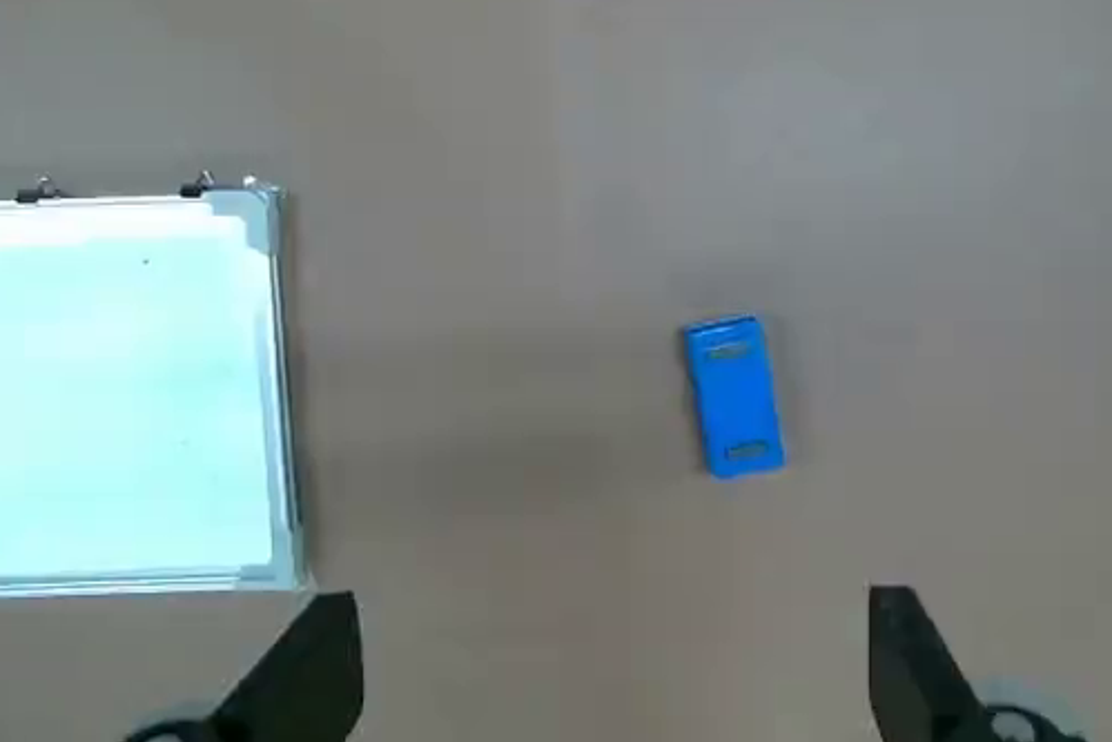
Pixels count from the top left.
- required jaw opening for the eraser (cm): 5.6
- length (the eraser) (cm): 11.2
- camera depth of the eraser (cm): 60.3
